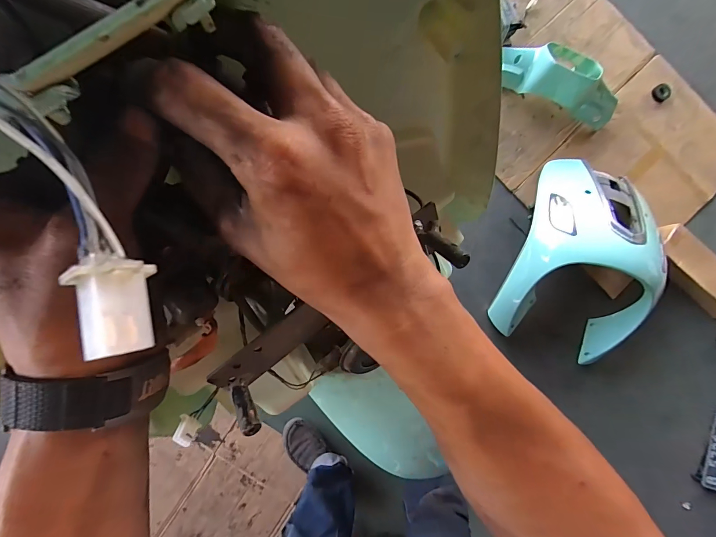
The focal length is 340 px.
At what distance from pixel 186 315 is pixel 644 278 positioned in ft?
3.89

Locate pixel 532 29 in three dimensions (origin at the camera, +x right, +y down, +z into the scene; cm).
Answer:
(61.9, -84.8, 122.1)

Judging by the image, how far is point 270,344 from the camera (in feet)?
0.84

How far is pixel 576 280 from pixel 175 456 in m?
1.37

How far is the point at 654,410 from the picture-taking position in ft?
3.85

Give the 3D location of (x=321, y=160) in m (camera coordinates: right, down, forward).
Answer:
(-0.013, -0.038, 0.120)

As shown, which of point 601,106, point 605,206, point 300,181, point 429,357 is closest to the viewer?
point 300,181

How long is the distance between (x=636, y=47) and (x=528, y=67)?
46.5 centimetres

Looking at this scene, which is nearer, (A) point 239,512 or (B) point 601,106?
(A) point 239,512

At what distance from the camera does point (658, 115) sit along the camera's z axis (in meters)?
1.23

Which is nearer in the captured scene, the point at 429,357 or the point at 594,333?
the point at 429,357

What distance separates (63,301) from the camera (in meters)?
0.14

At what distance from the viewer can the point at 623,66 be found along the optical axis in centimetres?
119.6

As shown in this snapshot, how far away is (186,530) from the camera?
100.6cm

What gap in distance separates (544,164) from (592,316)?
521 millimetres

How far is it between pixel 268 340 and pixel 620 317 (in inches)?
45.52

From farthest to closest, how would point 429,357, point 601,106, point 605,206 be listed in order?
point 601,106
point 605,206
point 429,357

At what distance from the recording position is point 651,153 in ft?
4.01

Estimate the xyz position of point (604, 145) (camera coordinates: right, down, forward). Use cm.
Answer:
(96.8, -48.2, 135.2)

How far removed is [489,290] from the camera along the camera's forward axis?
1102 mm

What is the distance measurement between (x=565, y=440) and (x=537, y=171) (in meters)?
1.18

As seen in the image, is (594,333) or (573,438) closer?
(573,438)

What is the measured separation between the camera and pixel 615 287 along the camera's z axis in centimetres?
111.5
